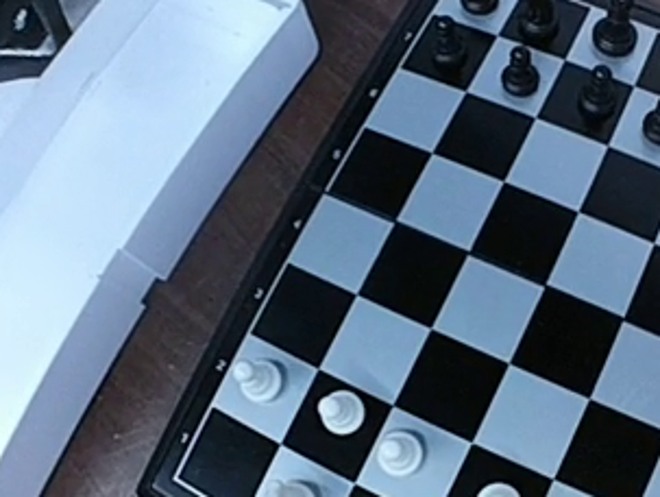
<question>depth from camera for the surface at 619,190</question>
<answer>Roughly 27.0 cm from the viewpoint.</answer>
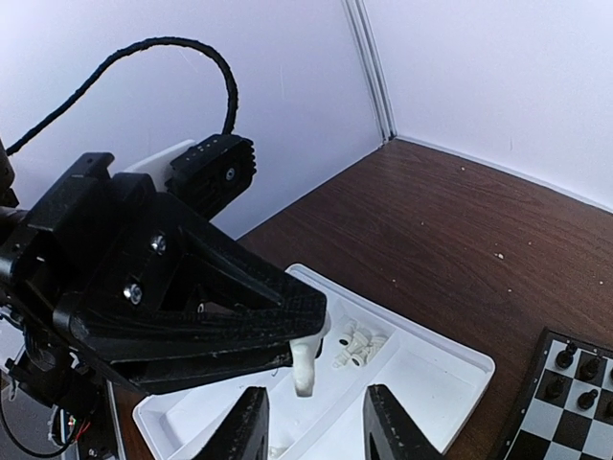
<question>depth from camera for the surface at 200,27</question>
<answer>Roughly 44.0 cm from the viewpoint.</answer>
